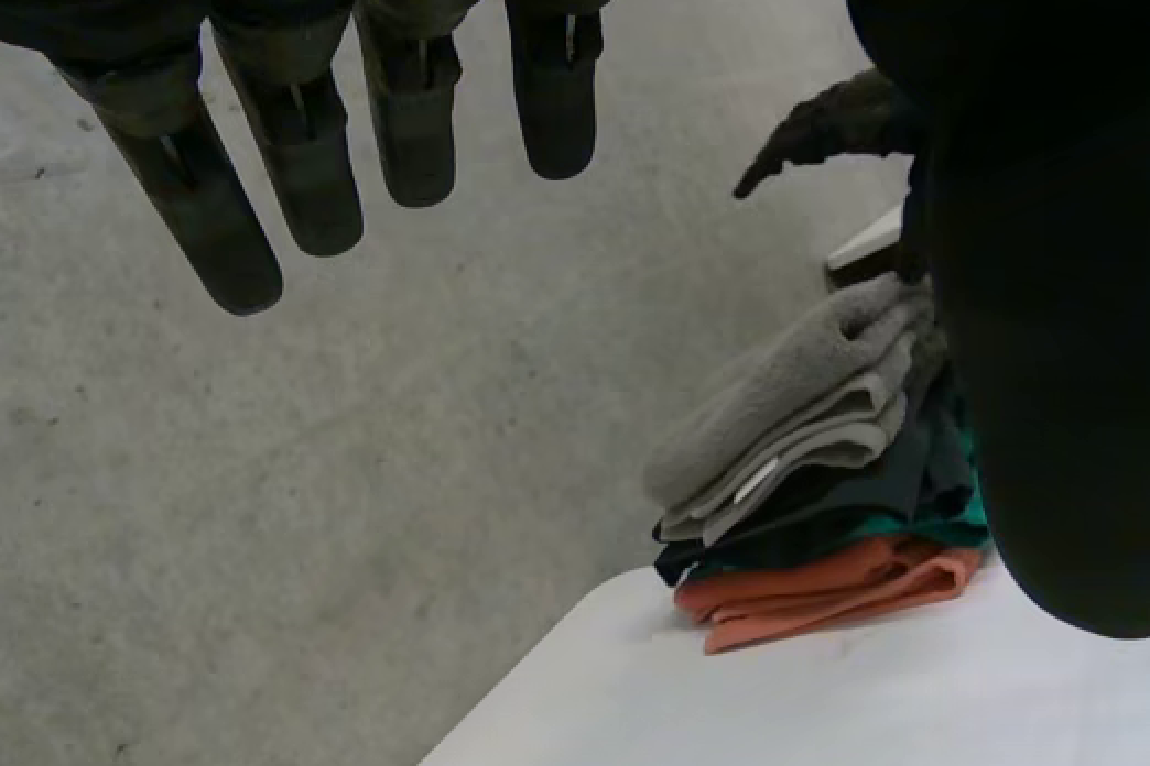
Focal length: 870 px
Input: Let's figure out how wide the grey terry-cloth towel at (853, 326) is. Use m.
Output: 0.049
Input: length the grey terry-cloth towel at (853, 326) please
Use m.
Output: 0.231
